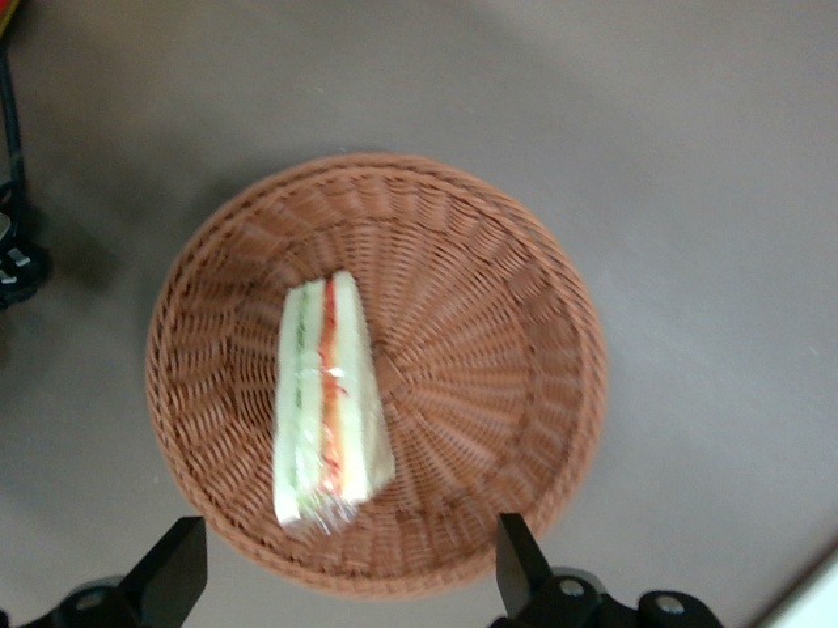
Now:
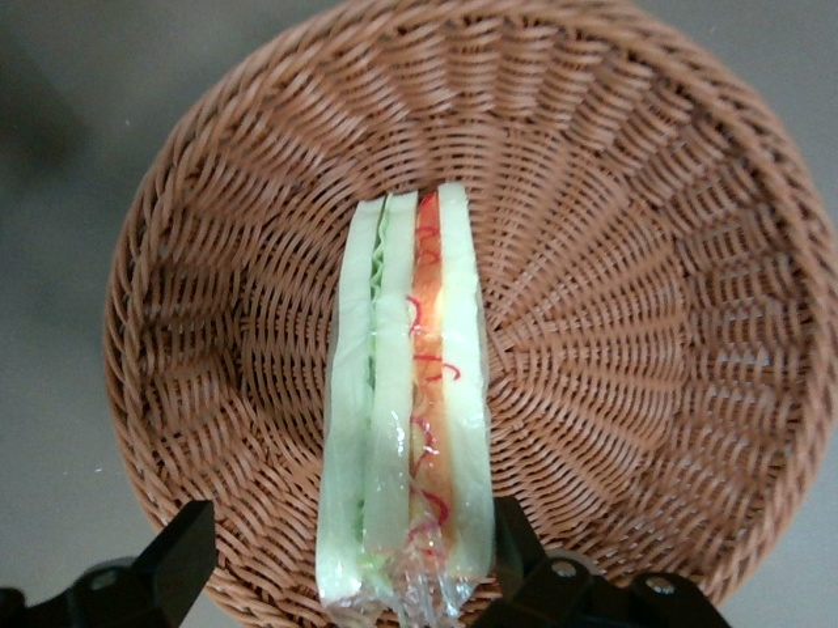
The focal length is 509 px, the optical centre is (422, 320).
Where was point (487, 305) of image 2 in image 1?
[382, 343]
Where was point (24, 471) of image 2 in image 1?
[109, 483]
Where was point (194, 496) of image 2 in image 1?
[214, 484]
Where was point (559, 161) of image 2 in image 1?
[418, 242]
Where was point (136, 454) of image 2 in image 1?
[175, 463]
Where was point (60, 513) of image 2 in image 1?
[135, 507]
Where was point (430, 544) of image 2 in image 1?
[327, 489]
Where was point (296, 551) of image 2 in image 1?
hidden
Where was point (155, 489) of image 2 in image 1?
[190, 483]
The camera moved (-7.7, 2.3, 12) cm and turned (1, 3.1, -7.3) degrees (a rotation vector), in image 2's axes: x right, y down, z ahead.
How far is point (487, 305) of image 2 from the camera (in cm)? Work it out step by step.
Match in image 1: (382, 343)
Lens distortion: small
Without the rotation = (382, 343) rotated by (-1, -3.1, 7.3) degrees = (351, 345)
Shift in x = 351 - 487 = -136 px
Pixels from centre = 351 - 422 = -71 px
Depth = (focal length * move right - pixels from centre * move ahead) / shift = (509 * (-7.7) - (-71) * 12) / (-136) = (-3919.3 - (-852)) / (-136) = -3067.3 / (-136) = 22.6 cm
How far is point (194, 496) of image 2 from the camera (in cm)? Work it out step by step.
Match in image 1: (214, 484)
Lens distortion: small
Without the rotation = (214, 484) rotated by (-1, -3.1, 7.3) degrees = (159, 468)
Shift in x = 159 - 194 = -35 px
Pixels from centre = 159 - 422 = -263 px
Depth = (focal length * move right - pixels from centre * move ahead) / shift = (509 * (-7.7) - (-263) * 12) / (-35) = (-3919.3 - (-3156)) / (-35) = -763.3 / (-35) = 21.8 cm
